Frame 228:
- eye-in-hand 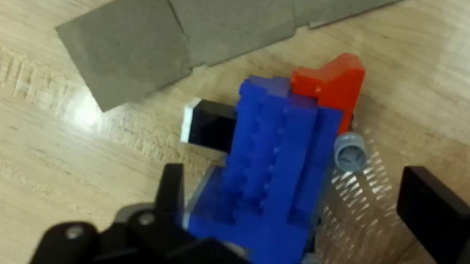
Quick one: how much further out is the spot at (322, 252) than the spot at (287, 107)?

0.078 m

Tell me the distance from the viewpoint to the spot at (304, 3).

0.173 m

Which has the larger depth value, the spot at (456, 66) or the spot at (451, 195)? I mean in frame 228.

the spot at (456, 66)

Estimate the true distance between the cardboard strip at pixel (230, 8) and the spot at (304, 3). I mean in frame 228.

0.033 m

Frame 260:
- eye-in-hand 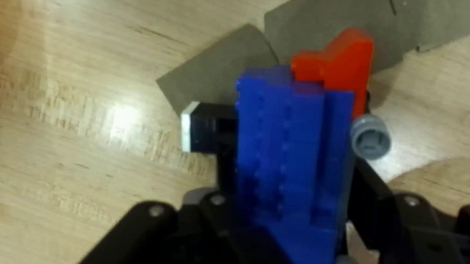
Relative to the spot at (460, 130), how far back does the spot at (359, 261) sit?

0.034 m

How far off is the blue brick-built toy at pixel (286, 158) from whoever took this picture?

0.132 m

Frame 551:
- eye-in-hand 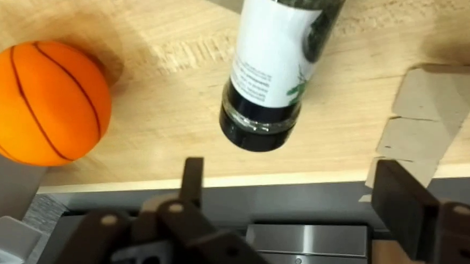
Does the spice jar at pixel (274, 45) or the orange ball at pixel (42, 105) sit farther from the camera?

the orange ball

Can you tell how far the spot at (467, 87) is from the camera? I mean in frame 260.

0.175 m

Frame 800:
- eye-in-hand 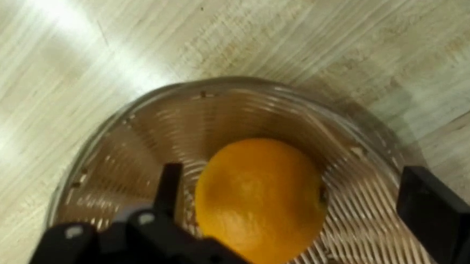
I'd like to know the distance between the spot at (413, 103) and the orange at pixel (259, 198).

0.083 m

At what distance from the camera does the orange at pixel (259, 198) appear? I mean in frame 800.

0.169 m

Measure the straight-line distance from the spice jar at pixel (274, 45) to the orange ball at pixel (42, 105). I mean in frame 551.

0.146 m

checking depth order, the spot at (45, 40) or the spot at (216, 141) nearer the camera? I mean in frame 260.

the spot at (216, 141)

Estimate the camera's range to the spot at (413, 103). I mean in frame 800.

0.183 m

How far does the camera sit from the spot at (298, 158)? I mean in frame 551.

0.333 m

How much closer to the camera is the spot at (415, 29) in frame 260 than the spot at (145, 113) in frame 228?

0.036 m

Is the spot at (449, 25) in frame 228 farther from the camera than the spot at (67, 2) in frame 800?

no

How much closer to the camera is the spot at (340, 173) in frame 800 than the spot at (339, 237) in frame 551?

2.213 m

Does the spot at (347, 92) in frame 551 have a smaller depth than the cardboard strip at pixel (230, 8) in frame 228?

no

